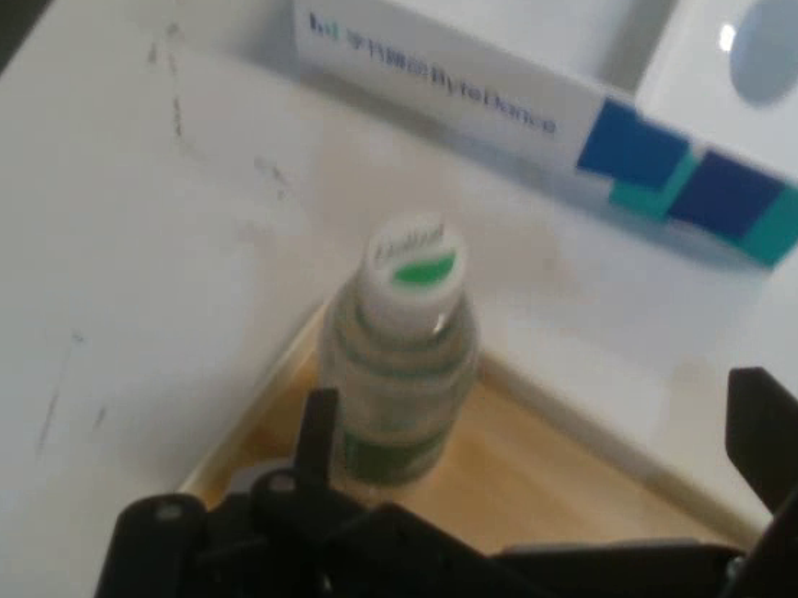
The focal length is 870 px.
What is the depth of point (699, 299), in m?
0.481
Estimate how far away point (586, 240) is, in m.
0.494
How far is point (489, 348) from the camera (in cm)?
44.5
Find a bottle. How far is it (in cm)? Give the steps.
Pixel: (403, 361)
Endpoints: (321, 351), (478, 351)
Apparent size = 478 - 321 = 157 px
Real size ≈ 5.5 cm
Depth = focal length · real size / apparent size = 870 · 5.5 / 157 = 30.5 cm
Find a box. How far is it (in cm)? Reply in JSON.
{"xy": [485, 72], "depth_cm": 47.2}
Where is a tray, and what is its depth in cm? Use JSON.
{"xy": [543, 477], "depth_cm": 42.8}
